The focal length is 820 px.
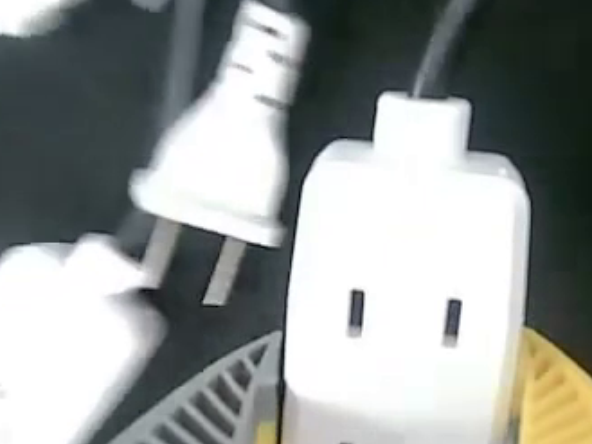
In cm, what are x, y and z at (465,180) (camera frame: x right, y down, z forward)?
(2.2, -0.5, 10.4)

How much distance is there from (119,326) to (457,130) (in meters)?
0.08

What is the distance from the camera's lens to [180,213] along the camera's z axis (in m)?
0.14

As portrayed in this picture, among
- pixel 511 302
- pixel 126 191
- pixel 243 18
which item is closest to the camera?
pixel 511 302

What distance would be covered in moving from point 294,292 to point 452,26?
0.04 m

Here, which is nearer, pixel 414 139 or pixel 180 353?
pixel 414 139

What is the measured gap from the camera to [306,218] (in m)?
0.11

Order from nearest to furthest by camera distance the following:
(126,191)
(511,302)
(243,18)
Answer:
(511,302) → (243,18) → (126,191)

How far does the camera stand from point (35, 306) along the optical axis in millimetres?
153

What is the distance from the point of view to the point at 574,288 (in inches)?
5.79

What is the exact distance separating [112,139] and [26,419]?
0.06 metres

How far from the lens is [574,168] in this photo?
0.14 metres

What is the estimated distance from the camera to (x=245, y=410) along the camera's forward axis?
0.11 meters

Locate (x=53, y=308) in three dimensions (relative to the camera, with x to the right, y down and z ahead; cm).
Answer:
(-4.4, 1.6, 15.3)

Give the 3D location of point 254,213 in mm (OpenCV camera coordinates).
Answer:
(-7, -2, 145)

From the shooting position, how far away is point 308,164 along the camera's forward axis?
0.15 metres

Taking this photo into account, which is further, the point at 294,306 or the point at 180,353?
the point at 180,353

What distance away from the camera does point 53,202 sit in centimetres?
16.8

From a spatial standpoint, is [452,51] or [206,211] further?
[206,211]

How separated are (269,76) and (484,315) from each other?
2.33 inches

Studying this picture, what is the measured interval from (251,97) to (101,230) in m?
0.05

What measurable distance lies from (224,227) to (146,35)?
42mm

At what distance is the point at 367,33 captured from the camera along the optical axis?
5.85 inches
